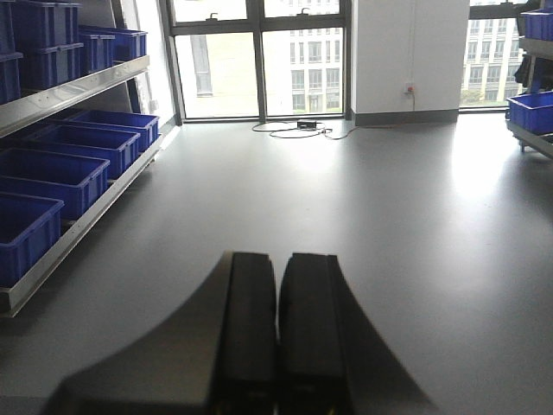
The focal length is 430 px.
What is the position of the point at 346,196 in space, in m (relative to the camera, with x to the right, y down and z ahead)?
(0.438, 0.037, 2.336)

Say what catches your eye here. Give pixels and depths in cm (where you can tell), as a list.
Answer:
- cable (294,130)
- windows (258,53)
- grey floor (390,199): 226.8 cm
- blue crate (530,110): 240.9 cm

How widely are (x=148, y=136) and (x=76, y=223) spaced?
101.3 centimetres

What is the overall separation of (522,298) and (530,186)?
3.449 ft

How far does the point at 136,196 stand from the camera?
8.245 ft

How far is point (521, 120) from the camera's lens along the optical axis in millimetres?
2537

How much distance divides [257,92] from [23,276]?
283.9cm

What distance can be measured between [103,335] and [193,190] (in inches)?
47.68

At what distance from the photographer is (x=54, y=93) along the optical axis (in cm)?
165.7

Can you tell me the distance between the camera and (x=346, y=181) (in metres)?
2.530

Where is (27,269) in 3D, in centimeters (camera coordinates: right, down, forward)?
(-79.9, 26.4, 143.1)

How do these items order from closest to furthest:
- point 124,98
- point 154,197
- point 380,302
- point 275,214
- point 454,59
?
point 380,302 < point 275,214 < point 154,197 < point 124,98 < point 454,59

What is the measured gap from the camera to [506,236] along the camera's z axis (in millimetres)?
1867

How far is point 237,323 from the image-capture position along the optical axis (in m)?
0.092

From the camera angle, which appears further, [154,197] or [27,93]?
[154,197]

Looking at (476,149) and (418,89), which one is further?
(418,89)

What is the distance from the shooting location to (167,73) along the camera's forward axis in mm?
3745

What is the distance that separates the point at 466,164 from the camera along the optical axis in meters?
2.649
